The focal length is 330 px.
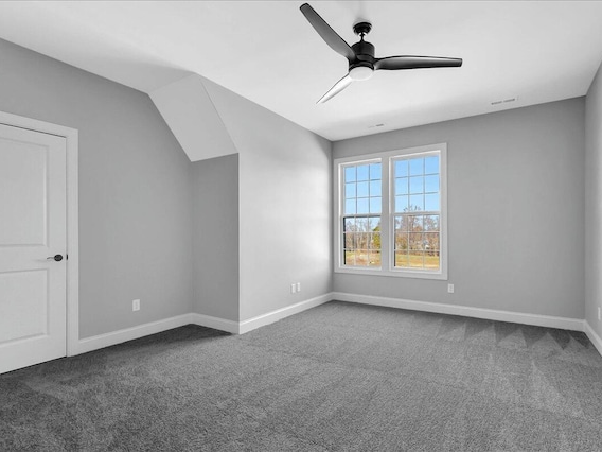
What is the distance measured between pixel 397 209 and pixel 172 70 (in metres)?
3.65

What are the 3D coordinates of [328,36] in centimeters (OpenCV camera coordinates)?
(19, -129, 227)

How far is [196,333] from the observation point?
13.0ft

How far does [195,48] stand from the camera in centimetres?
298

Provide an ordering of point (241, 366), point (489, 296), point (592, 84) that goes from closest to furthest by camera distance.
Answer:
1. point (241, 366)
2. point (592, 84)
3. point (489, 296)

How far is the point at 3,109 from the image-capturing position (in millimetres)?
2896

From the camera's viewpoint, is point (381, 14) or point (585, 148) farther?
point (585, 148)

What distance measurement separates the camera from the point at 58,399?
2408 mm

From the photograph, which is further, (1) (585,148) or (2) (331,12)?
(1) (585,148)

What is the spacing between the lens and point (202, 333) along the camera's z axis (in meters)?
3.95

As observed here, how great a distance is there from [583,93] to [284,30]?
144 inches

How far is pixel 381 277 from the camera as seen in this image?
5.33 m

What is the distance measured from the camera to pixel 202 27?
2683 mm

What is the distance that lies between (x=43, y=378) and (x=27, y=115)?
7.45ft

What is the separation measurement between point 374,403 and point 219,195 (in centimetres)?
290

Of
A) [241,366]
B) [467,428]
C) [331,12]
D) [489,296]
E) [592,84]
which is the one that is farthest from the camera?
[489,296]

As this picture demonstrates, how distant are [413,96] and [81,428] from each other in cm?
430

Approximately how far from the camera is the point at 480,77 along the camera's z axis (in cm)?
347

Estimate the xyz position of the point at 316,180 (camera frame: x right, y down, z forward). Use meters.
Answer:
(0.26, -0.74, 5.44)

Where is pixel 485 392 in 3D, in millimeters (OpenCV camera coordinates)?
(1380, 1235, 2441)

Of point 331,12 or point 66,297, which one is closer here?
point 331,12

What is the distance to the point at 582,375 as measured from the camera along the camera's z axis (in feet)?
8.81

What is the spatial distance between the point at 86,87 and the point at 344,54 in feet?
8.78
